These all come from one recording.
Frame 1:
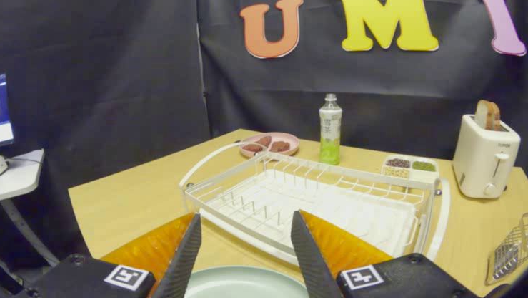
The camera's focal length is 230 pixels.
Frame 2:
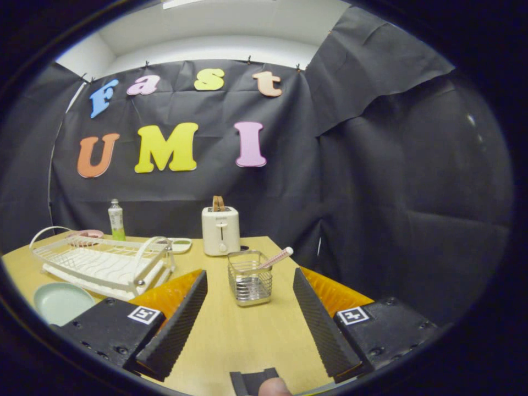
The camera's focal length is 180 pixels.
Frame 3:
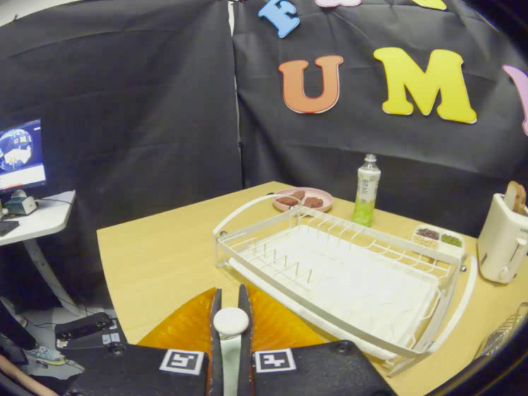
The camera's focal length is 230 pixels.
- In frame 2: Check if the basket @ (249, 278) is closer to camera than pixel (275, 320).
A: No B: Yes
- A
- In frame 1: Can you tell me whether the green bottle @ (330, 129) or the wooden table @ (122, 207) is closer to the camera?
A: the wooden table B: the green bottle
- A
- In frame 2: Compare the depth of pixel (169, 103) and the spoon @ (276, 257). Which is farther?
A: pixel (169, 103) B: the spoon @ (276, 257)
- A
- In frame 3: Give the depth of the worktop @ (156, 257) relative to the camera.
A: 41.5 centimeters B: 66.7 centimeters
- A
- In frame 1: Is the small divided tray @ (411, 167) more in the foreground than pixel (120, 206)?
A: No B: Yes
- A
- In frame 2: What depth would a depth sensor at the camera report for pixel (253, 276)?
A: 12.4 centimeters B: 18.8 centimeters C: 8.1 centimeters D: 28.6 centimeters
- D
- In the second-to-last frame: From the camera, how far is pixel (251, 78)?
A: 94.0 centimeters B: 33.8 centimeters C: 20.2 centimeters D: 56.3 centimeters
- A
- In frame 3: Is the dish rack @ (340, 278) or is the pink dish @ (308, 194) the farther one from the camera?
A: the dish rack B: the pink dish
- B
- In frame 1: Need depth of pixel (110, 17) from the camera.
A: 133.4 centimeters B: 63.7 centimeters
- B
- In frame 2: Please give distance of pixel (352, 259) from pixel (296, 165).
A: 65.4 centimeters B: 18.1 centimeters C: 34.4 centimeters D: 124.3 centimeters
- A
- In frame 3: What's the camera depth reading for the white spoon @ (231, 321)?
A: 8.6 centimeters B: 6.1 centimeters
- A
